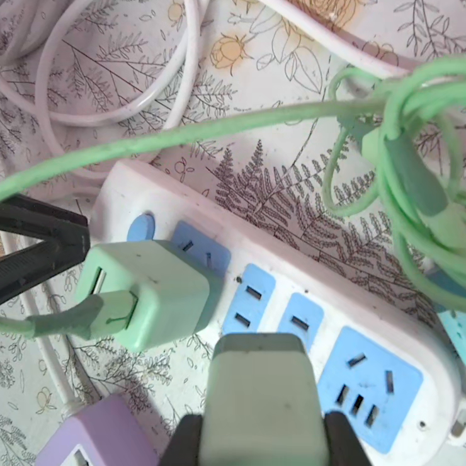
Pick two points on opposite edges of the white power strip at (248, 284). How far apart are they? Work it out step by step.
True size ≈ 19.8 cm
Edges: (106, 180), (463, 442)
Size in the image = √((463 − 106)² + (442 − 180)²) = 443 px
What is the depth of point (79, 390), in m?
0.266
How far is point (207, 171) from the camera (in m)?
0.234
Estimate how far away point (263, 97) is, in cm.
22.2
